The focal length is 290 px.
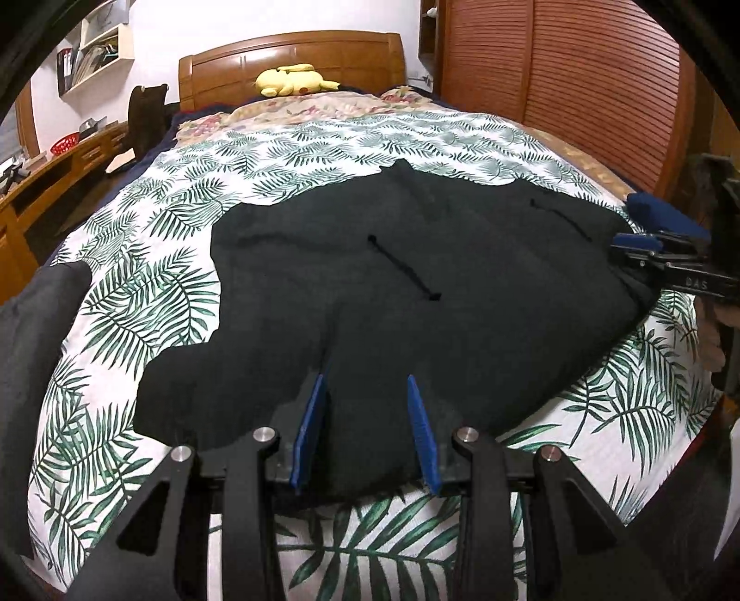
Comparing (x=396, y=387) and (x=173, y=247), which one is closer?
(x=396, y=387)

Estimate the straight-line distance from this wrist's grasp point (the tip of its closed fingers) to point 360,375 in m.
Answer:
0.004

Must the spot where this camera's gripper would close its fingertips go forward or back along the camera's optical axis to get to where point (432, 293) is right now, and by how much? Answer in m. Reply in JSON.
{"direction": "forward", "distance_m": 0.041}

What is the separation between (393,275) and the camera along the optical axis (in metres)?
0.191

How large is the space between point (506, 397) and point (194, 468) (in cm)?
13.3

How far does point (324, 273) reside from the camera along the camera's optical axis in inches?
7.77

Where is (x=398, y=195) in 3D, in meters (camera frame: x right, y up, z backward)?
(0.035, 0.122, -0.289)

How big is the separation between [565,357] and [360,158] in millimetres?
482

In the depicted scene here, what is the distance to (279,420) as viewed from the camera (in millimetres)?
82

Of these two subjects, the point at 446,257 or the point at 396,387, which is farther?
the point at 446,257

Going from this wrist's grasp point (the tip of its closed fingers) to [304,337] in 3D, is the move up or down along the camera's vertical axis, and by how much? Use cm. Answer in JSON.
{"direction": "up", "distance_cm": 2.0}

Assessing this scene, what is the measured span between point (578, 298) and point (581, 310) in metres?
0.013

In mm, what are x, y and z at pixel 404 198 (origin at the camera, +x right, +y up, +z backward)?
(40, 116, -283)

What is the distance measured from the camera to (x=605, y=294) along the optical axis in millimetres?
166

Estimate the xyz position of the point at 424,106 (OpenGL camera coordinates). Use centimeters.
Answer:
(28.7, 100.3, -113.0)

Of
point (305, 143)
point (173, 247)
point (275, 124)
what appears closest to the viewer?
point (173, 247)

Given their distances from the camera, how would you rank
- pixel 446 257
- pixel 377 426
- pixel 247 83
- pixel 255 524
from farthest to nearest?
pixel 247 83 > pixel 446 257 > pixel 377 426 > pixel 255 524

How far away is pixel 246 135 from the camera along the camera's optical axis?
27.66 inches

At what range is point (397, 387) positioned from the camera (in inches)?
4.97

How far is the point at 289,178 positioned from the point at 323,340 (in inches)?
14.82

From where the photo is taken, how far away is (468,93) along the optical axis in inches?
43.15

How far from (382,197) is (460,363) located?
0.698ft

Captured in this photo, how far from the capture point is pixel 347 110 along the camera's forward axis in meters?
1.035

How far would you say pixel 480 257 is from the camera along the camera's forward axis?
0.199 meters

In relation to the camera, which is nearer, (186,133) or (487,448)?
(487,448)

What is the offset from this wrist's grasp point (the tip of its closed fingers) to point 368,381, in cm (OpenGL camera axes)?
(0.1, 0.1, 0.2)

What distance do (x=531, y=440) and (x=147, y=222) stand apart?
0.531 meters
